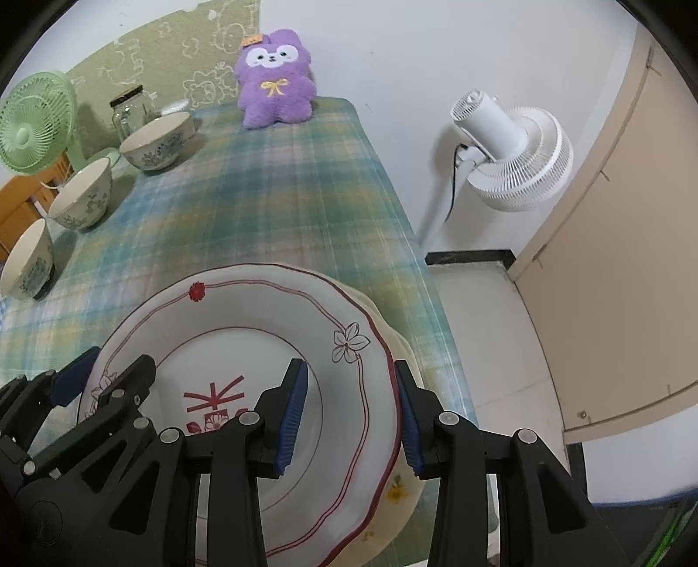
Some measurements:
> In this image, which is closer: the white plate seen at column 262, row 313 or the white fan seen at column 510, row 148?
The white plate
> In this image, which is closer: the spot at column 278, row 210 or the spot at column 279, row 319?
The spot at column 279, row 319
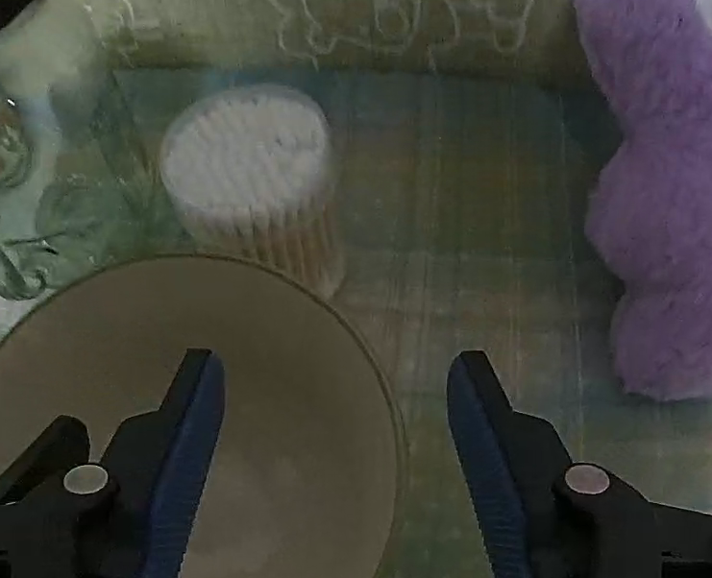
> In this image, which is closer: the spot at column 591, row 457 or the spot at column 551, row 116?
The spot at column 591, row 457
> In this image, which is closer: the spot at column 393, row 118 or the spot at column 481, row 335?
The spot at column 481, row 335
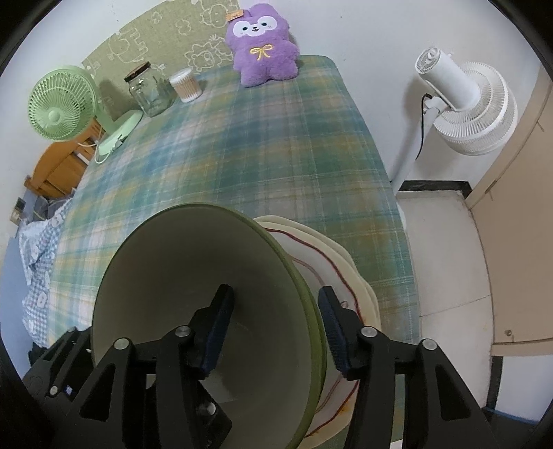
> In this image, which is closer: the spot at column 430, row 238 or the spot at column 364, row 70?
The spot at column 364, row 70
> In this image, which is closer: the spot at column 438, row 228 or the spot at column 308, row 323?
The spot at column 308, row 323
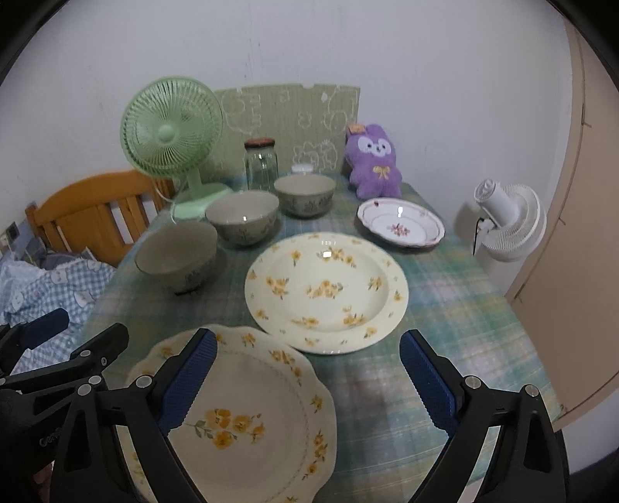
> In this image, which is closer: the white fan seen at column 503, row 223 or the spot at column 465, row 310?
The spot at column 465, row 310
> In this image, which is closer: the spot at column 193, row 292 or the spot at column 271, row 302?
The spot at column 271, row 302
